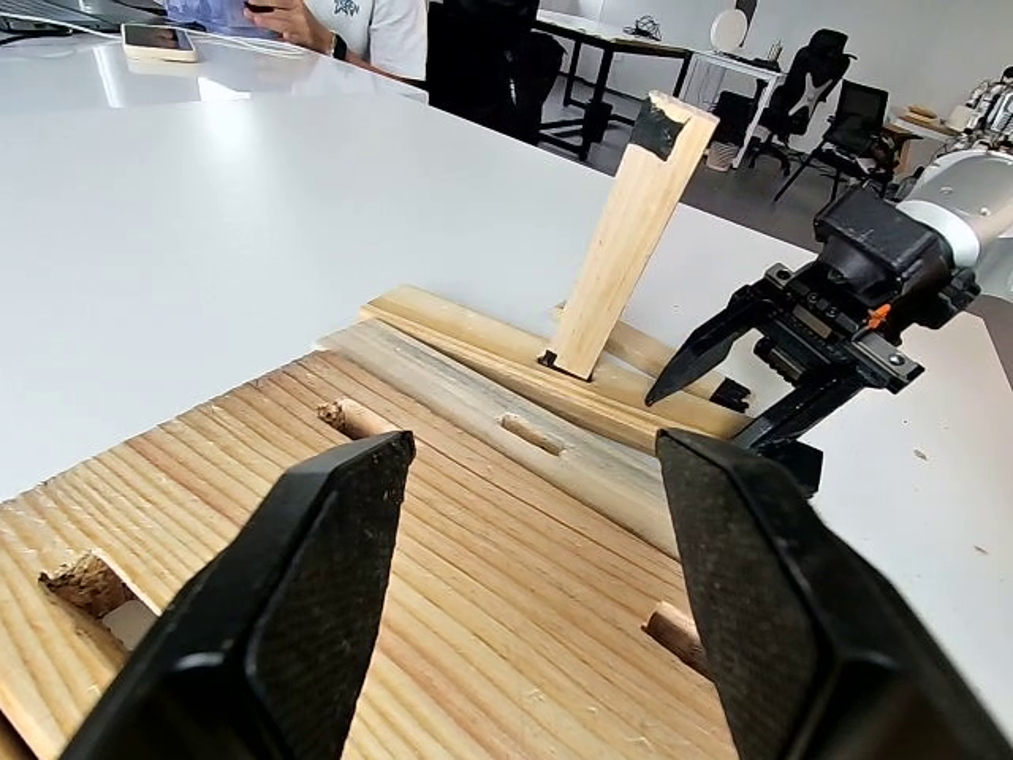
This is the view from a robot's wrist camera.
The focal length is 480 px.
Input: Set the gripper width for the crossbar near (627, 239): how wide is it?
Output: Just about 2.7 cm.
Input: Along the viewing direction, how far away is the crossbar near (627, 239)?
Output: Its depth is about 20.5 cm.
